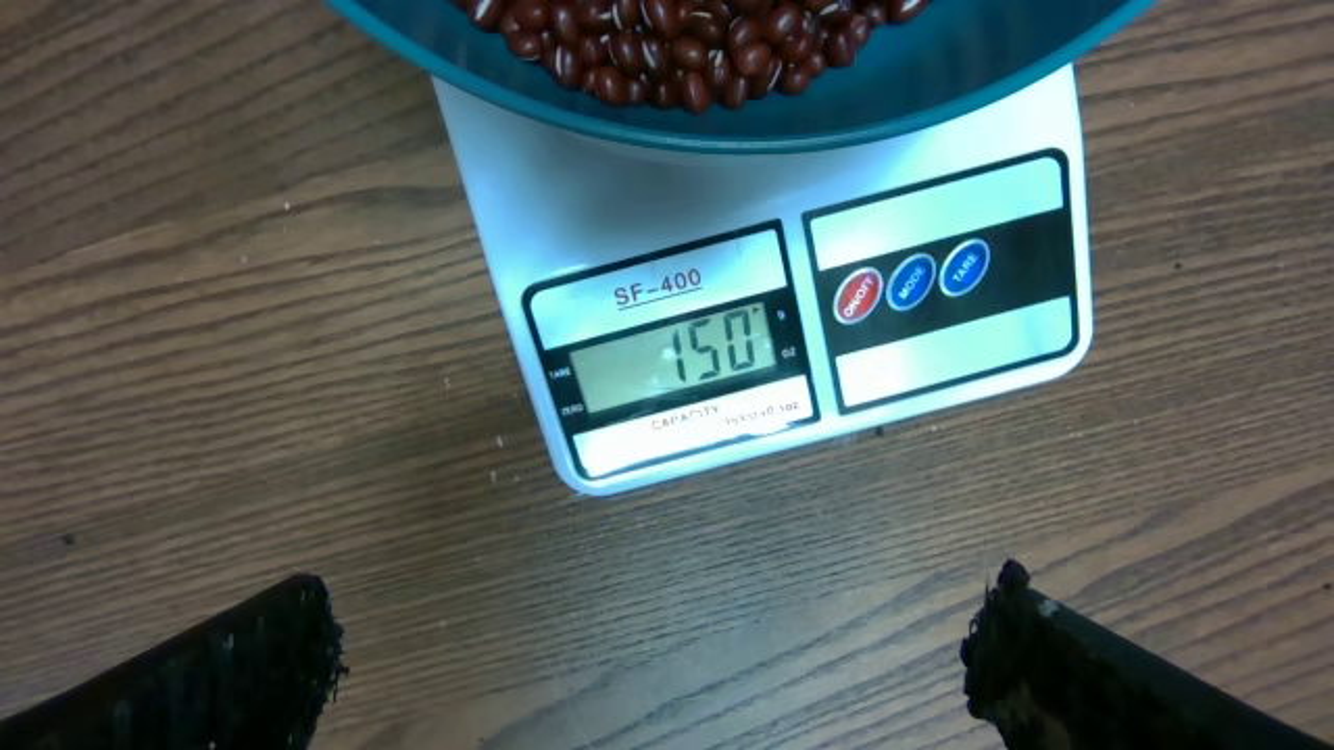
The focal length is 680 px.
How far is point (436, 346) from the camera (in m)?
0.20
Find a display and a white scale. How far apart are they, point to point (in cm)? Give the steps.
Display: pixel (715, 346), depth ≈ 17.9 cm
White scale: pixel (761, 303), depth ≈ 17.6 cm
Offset in the image plane ≈ 1.6 cm
Depth offset = 17.9 - 17.6 = 0.3 cm
Total distance = sqrt(offset in the image plane^2 + depth offset^2) = sqrt(1.6^2 + 0.3^2) = 1.6 cm
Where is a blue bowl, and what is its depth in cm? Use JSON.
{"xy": [1007, 34], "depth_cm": 10.4}
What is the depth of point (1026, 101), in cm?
16.6
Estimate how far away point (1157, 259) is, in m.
0.20
